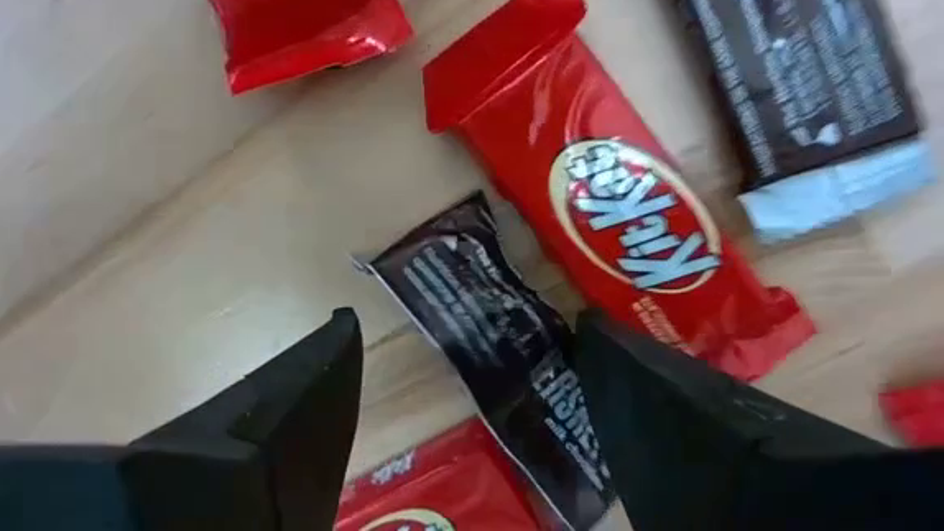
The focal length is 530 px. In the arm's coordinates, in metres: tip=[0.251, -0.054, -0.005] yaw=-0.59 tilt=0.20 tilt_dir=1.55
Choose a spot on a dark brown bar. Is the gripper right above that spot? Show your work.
Dark brown bar: at (509, 349)
Spot straight below the gripper: (471, 330)
Offset right in the image: about 0.008 m
Offset up in the image: about -0.004 m
Image right, in the arm's axes = (cos(yaw), sin(yaw)) = (cos(-0.59), sin(-0.59)) = (0.831, -0.556)
Image up, in the arm's axes = (-sin(yaw), cos(yaw)) = (0.556, 0.831)
Move = offset right * image right + offset up * image up = 0.008 * (0.831, -0.556) + (-0.004) * (0.556, 0.831) = (0.004, -0.008) m
Target = tip + move = (0.251, -0.054) + (0.004, -0.008) = (0.255, -0.062) m
Length of the move = sqrt(0.004^2 + (-0.008)^2) = 0.009 m
Lined up (within 0.02 m)? 0.009 < 0.02, so yes
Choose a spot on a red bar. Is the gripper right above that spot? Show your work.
Red bar: at (614, 235)
Spot straight below the gripper: (471, 330)
Offset right in the image: about 0.027 m
Offset up in the image: about 0.021 m
Image right, in the arm's axes = (cos(yaw), sin(yaw)) = (cos(-0.59), sin(-0.59)) = (0.831, -0.556)
Image up, in the arm's axes = (-sin(yaw), cos(yaw)) = (0.556, 0.831)
Move = offset right * image right + offset up * image up = 0.027 * (0.831, -0.556) + 0.021 * (0.556, 0.831) = (0.034, 0.002) m
Target = tip + move = (0.251, -0.054) + (0.034, 0.002) = (0.285, -0.052) m
Length of the move = sqrt(0.034^2 + 0.002^2) = 0.034 m
Lined up (within 0.02 m)? 0.034 >= 0.02, so no
